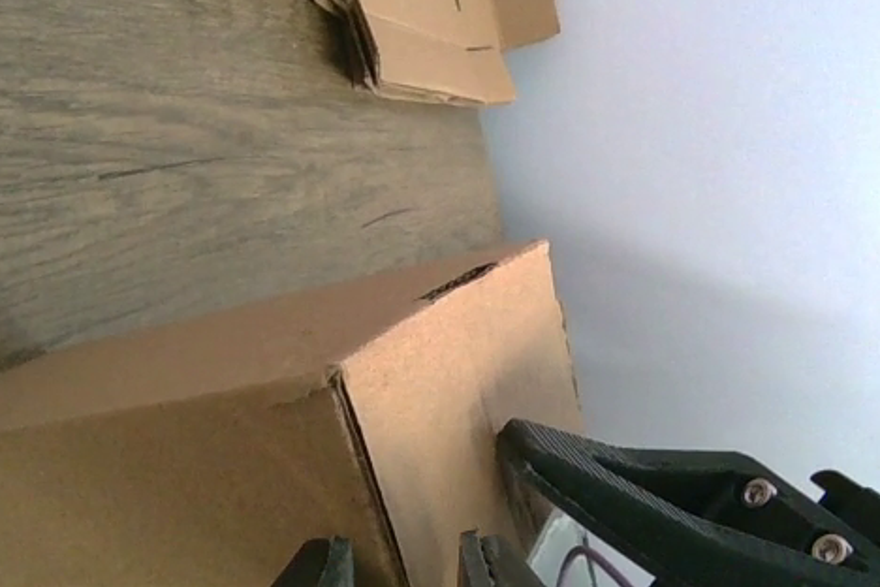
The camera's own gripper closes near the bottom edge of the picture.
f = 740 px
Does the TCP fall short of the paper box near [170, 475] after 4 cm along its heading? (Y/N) N.
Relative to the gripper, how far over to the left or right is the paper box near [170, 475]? Roughly 3.6 cm to the left for the paper box near [170, 475].
